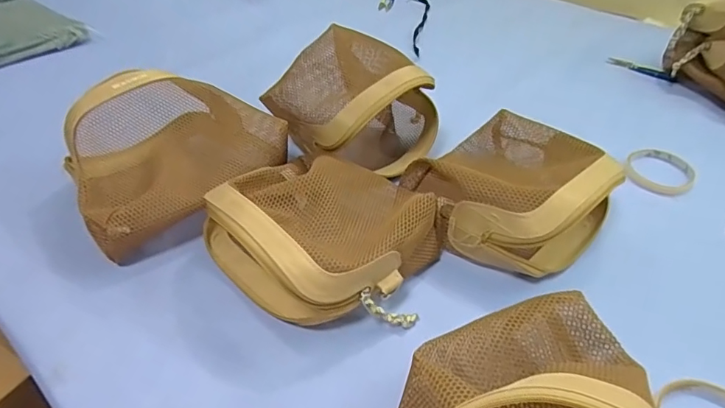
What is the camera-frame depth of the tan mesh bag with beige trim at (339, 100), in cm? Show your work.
Edges: (305, 47), (425, 156)
Physical size across the line of sight ≈ 20.1 cm
Apparent size = √((425 − 305)² + (156 − 47)²) = 162 px
Focal length ≈ 480 px
Distance = focal length × physical size / apparent size = 480 × 20.1 / 162 = 59.6 cm
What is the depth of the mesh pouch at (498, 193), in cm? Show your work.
Edges: (416, 160), (589, 246)
Physical size across the line of sight ≈ 20.8 cm
Apparent size = √((589 − 416)² + (246 − 160)²) = 193 px
Distance = focal length × physical size / apparent size = 480 × 20.8 / 193 = 51.7 cm
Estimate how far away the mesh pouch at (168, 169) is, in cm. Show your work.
Edges: (94, 241), (283, 120)
Physical size across the line of sight ≈ 24.6 cm
Apparent size = √((283 − 94)² + (241 − 120)²) = 224 px
Distance = focal length × physical size / apparent size = 480 × 24.6 / 224 = 52.7 cm
